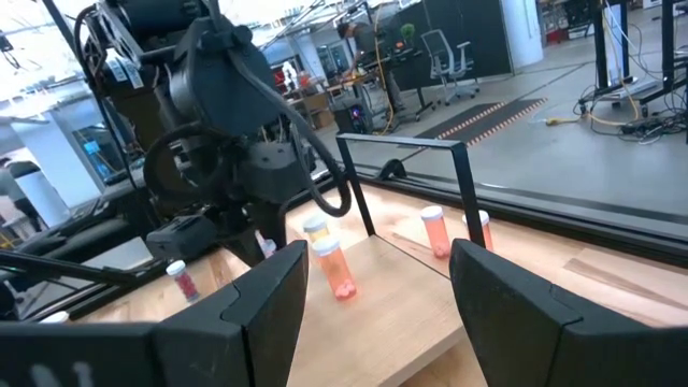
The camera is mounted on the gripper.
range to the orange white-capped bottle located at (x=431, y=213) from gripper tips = 295 millimetres.
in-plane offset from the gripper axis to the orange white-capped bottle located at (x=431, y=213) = 84 millimetres right and 101 millimetres down.
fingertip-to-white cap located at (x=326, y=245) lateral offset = 33 millimetres left.
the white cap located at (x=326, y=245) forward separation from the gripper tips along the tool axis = 224 millimetres.
